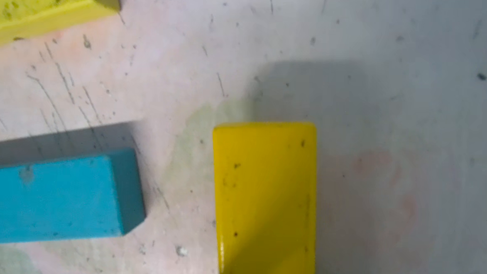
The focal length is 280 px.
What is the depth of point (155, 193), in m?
0.118
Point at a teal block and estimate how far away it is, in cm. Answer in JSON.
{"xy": [77, 198], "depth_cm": 10.8}
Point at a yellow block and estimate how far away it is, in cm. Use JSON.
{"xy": [265, 155], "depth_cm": 8.0}
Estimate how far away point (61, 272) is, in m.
0.132
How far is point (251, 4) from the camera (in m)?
0.103
